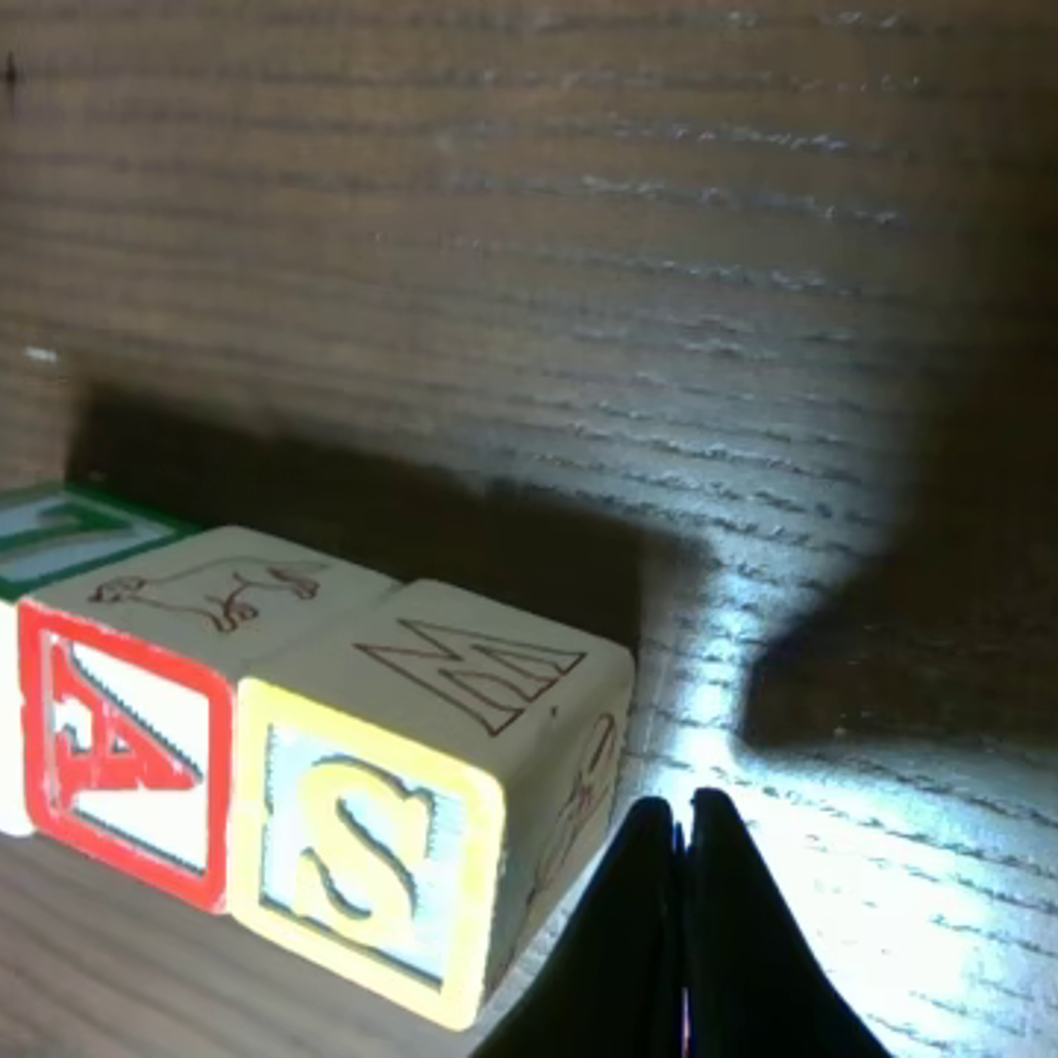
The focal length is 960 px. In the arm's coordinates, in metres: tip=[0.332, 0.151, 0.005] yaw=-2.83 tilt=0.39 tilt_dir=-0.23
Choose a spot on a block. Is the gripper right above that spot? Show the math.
Block: at (433, 721)
Where the gripper would land: (711, 795)
Offset right in the image: about -0.020 m
Offset up in the image: about 0.017 m
Image right, in the arm's axes = (cos(yaw), sin(yaw)) = (cos(-2.83), sin(-2.83)) = (-0.952, -0.307)
Image up, in the arm's axes = (-sin(yaw), cos(yaw)) = (0.307, -0.952)
Move = offset right * image right + offset up * image up = -0.020 * (-0.952, -0.307) + 0.017 * (0.307, -0.952) = (0.024, -0.010) m
Goal = tip + move = (0.332, 0.151) + (0.024, -0.010) = (0.356, 0.141) m
Length of the move = sqrt(0.024^2 + (-0.010)^2) = 0.026 m
Lined up (within 0.02 m)? 0.026 >= 0.02, so no
